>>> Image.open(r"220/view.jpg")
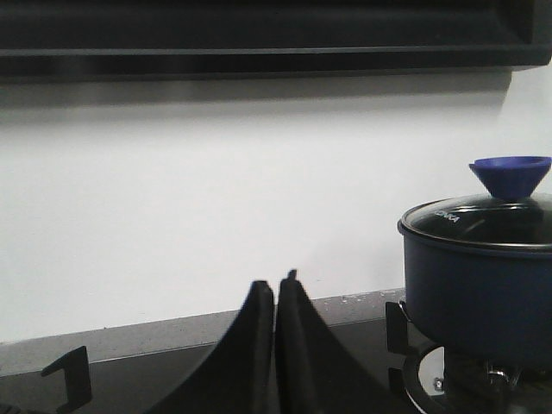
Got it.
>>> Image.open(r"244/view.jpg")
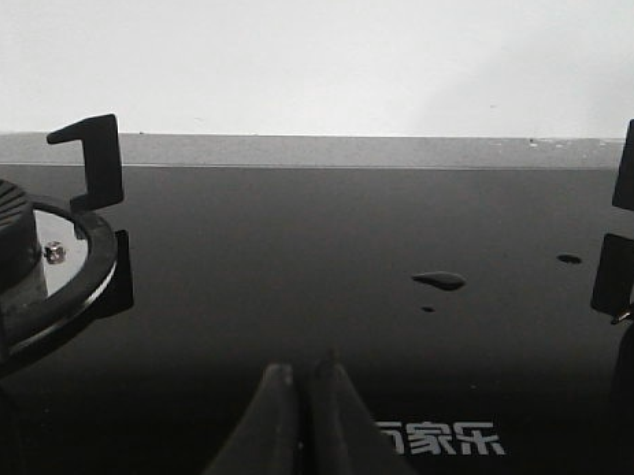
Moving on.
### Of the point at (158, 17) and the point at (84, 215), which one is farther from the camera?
It would be the point at (158, 17).

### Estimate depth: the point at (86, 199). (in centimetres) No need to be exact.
Looks like 37 cm.

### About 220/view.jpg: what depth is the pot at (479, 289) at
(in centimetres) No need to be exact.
29 cm, roughly.

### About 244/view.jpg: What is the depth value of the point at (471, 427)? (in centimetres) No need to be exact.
The depth is 23 cm.

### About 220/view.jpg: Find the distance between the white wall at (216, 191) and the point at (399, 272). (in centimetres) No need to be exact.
roughly 30 cm

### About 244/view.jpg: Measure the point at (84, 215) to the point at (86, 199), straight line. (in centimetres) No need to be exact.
About 1 cm.

